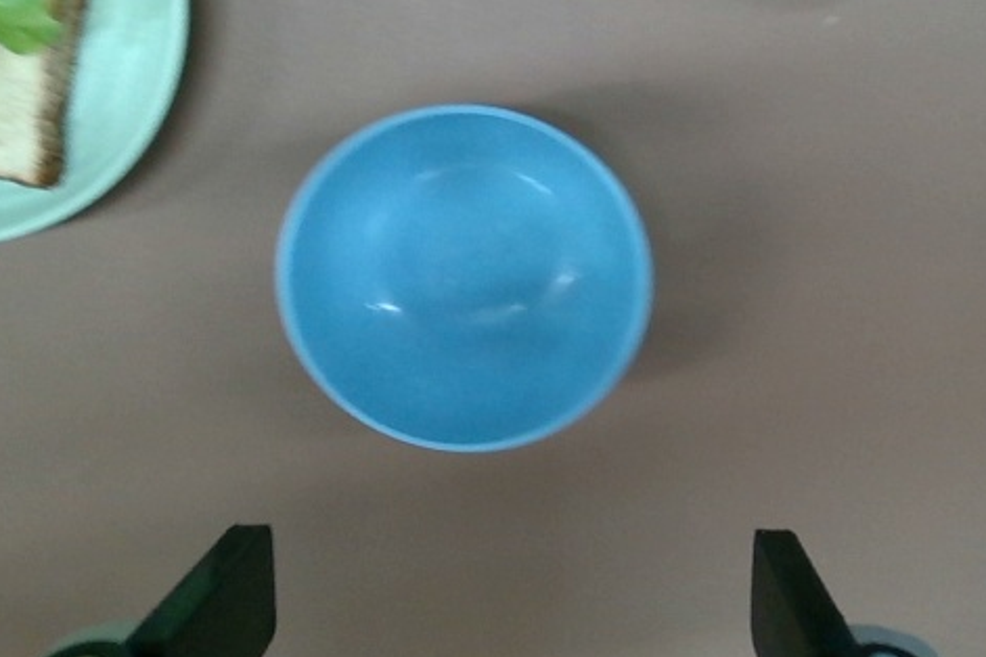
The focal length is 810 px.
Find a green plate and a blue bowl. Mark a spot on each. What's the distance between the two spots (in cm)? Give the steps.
Green plate: pixel (135, 34), depth ~ 31.0 cm
Blue bowl: pixel (465, 273), depth ~ 33.9 cm
Gap in the image plane ~ 15.5 cm
Depth gap = 33.9 - 31.0 = 2.9 cm
Total distance = sqrt(gap in the image plane**2 + depth gap**2) = sqrt(15.5**2 + 2.9**2) = 15.8 cm
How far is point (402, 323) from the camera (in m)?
0.34
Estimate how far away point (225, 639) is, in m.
0.13
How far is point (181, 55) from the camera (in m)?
0.30
